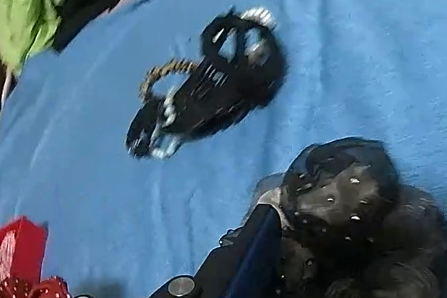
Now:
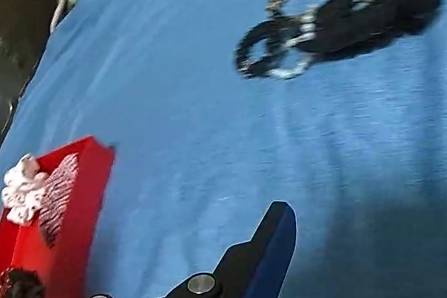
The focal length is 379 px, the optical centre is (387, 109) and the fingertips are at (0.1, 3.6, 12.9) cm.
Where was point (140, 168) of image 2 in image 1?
[63, 245]
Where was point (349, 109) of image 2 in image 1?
[205, 188]
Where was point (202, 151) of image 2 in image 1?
[104, 229]
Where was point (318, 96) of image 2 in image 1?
[185, 175]
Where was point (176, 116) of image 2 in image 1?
[86, 196]
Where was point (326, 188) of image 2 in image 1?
[184, 264]
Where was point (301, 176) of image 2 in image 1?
[168, 252]
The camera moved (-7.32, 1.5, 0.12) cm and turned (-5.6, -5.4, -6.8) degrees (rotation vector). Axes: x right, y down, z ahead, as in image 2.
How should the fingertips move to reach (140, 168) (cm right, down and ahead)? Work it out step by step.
In image 1: (63, 245)
Lens distortion: too large to triangulate
Depth by eye ≈ 26.7 cm
Right of the camera ≈ -20.8 cm
Down from the camera ≈ 5.0 cm
From the fingertips = (right, down, depth) - fingertips = (-20.8, 5.0, 26.7) - (0.1, 3.6, 12.9) = (-20.9, 1.4, 13.8) cm
Would closing now pinch that exact spot? no
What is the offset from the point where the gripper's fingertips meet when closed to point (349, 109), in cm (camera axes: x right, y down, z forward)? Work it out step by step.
In image 1: (205, 188)
Lens distortion: too large to triangulate
Depth by eye ≈ 22.0 cm
Right of the camera = (x - centre x) × depth / focal length = (349 - 387) × 22.0 / 379 = -2.2 cm
Down from the camera = (y - centre y) × depth / focal length = (109 - 109) × 22.0 / 379 = 0.0 cm
From the fingertips = (right, down, depth) - fingertips = (-2.2, 0.0, 22.0) - (0.1, 3.6, 12.9) = (-2.3, -3.6, 9.1) cm
Would closing now pinch that exact spot? no
